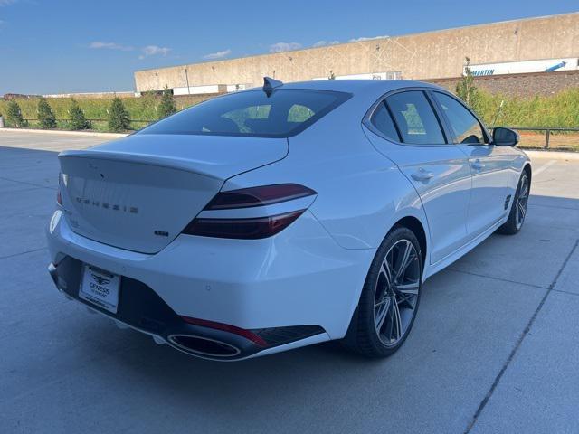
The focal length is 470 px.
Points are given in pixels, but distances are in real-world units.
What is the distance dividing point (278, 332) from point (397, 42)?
51299mm

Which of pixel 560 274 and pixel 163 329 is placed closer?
pixel 163 329

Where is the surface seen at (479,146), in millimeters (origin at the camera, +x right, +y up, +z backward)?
(1553, 574, -3846)

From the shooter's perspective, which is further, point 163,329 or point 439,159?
point 439,159

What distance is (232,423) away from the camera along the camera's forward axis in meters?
2.21

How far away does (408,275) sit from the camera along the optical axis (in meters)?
2.92

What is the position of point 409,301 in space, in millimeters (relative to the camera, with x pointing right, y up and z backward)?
(745, -526, -2916)

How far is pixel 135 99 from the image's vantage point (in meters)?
32.0

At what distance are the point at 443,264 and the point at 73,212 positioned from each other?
2.46 metres

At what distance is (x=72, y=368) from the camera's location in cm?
266

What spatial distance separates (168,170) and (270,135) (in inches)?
23.4

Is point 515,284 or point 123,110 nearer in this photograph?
point 515,284

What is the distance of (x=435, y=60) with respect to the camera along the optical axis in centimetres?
4650

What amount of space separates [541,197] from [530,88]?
1717 cm

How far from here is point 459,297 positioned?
3518mm

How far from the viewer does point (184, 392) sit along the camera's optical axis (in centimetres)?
243

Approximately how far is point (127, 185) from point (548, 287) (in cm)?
323

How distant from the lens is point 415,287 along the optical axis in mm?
2932

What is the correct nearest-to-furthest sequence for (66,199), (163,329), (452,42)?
(163,329), (66,199), (452,42)

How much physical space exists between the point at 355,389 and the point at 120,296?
127 centimetres

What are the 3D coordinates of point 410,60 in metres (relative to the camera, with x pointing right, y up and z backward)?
(12.34, 16.04, -47.97)

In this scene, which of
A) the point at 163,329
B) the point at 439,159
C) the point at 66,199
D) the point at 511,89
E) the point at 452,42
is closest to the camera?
the point at 163,329

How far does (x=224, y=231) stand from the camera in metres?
1.91
